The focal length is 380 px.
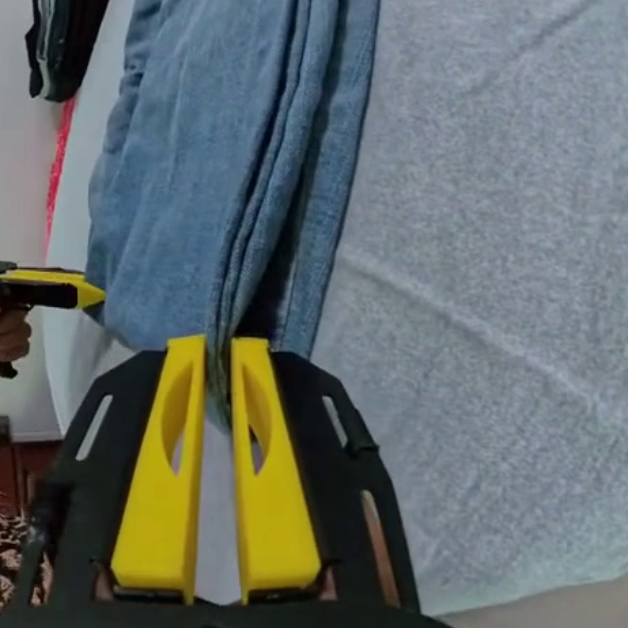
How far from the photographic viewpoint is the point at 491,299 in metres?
0.119

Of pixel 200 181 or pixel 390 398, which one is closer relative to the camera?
pixel 390 398

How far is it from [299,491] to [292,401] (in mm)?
27

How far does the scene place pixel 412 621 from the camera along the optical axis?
0.046 meters

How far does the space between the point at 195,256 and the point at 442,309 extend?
0.149 meters

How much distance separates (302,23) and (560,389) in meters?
0.187

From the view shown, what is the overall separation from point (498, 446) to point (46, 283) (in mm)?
362

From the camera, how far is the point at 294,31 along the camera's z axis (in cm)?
16.6

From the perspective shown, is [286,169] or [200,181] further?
[200,181]

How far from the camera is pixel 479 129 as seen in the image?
12.3 centimetres

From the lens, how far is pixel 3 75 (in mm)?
686

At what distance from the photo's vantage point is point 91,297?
316 millimetres

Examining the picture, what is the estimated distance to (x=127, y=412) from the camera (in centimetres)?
8.1

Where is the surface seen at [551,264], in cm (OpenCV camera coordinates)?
(7.3, -1.6, 10.7)

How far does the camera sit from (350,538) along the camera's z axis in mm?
64

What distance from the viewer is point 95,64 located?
0.550 meters

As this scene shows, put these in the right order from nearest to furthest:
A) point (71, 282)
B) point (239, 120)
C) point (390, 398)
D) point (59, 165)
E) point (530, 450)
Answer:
point (530, 450), point (390, 398), point (239, 120), point (71, 282), point (59, 165)

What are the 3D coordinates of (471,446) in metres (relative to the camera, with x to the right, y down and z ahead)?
(0.054, 0.042, 0.119)

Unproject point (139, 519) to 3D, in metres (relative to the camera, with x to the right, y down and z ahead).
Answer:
(-0.031, 0.038, 0.058)

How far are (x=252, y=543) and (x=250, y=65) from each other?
22.7 centimetres

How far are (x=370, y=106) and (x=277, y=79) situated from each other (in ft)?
0.164

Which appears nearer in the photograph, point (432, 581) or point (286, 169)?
point (432, 581)

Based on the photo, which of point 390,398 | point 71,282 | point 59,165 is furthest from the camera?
point 59,165
